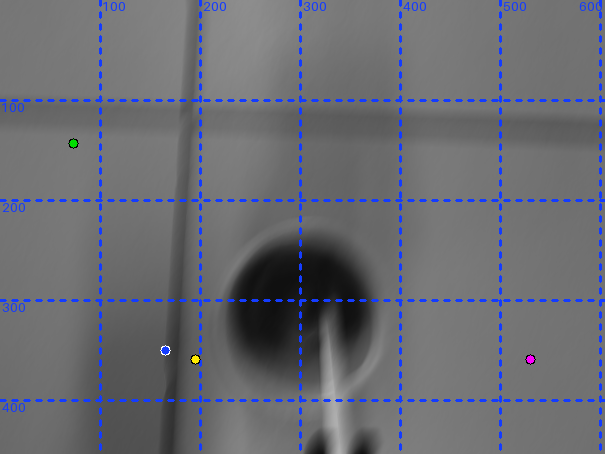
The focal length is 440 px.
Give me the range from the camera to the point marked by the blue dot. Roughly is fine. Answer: 0.32 m.
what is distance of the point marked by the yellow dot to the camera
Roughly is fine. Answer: 0.32 m.
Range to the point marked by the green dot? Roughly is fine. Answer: 0.33 m.
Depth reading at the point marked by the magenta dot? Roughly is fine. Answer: 0.32 m.
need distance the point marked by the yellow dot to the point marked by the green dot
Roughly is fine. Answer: 0.19 m.
